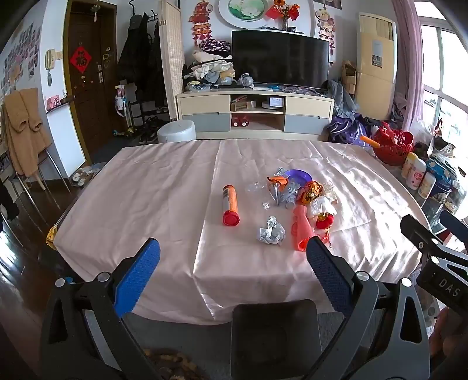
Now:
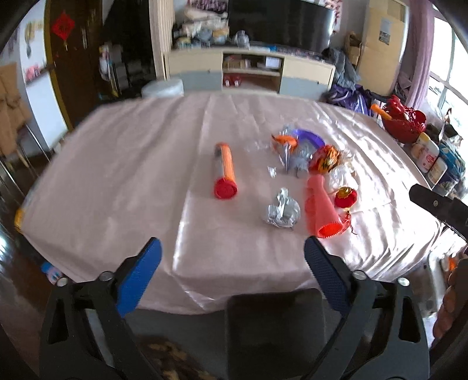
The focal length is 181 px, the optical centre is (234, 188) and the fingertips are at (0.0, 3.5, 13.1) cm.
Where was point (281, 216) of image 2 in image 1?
[270, 236]
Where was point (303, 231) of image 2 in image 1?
[288, 247]
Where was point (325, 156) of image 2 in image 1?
[308, 190]
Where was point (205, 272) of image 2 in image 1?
[214, 275]
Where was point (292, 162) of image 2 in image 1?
[282, 197]
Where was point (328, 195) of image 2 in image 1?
[308, 220]
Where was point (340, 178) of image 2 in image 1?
[319, 206]
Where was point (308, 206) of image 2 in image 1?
[293, 229]
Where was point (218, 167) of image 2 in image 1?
[225, 203]
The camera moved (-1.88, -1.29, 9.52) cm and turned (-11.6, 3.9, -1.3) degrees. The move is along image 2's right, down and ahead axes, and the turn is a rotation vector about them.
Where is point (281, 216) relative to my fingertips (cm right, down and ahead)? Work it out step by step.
Same point in image 1: (270, 236)
Lens distortion: small
Corrected for the turn = (270, 236) rotated by (11.6, -3.9, 1.3) degrees = (256, 199)
Disparity in x = 256 - 281 = -25 px
Pixels from centre = 256 - 234 = 22 px
Depth = (focal length * move right - pixels from centre * move ahead) / disparity = (181 * (-1.88) - 22 * 9.52) / (-25) = (-340.28 - 209.44) / (-25) = -549.72 / (-25) = 22.0 cm
Right of the camera ~ 5.8 cm
Down from the camera ~ 3.6 cm
Offset = (right, down, depth) - fingertips = (5.8, 3.6, 22.0) - (0.0, 3.5, 13.1) = (5.8, 0.1, 8.9) cm
Between the fingers? no
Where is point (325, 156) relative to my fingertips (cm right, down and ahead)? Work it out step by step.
Same point in image 1: (308, 190)
Lens distortion: too large to triangulate
Depth by eye ~ 26.9 cm
Right of the camera ~ 15.1 cm
Down from the camera ~ -5.2 cm
Offset = (right, down, depth) - fingertips = (15.1, -5.2, 26.9) - (0.0, 3.5, 13.1) = (15.1, -8.7, 13.8) cm
Between the fingers? no
